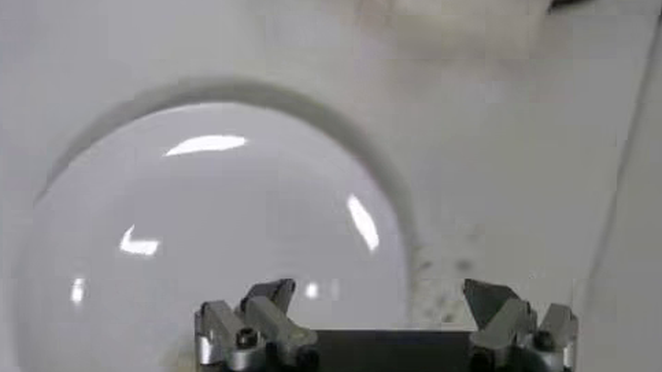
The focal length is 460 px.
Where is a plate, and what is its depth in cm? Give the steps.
Position in the image: (218, 199)
Edge pixels: (14, 329), (373, 180)
Span in the image = √((373 - 14)² + (329 - 180)²) = 389 px
Physical span ≈ 29.9 cm
Depth = focal length · physical span / span in the image = 460 · 29.9 / 389 = 35.4 cm
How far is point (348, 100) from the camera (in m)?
0.411
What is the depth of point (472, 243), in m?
0.447
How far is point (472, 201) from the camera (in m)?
0.445
